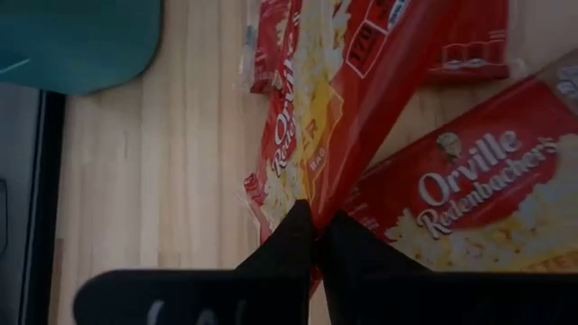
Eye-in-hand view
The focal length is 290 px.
Query: Report the depth value at point x=26, y=246. Measure in millimetres.
Result: 298 mm.
Query: Which has the larger distance to the camera, point x=477, y=39 or point x=209, y=142?
Result: Point x=209, y=142.
Query: In this picture, how far from the camera is point x=131, y=98? Measure in millimetres.
Result: 288 mm.
Query: Say which is nearer to the lens: point x=520, y=193 or point x=147, y=184.
Result: Point x=520, y=193.
Query: distance from camera to point x=246, y=249? Measure in millimetres.
Result: 211 mm.
Query: What's the length of the vector from point x=131, y=98 to point x=209, y=142? Measure in millimetres.
Result: 114 mm.
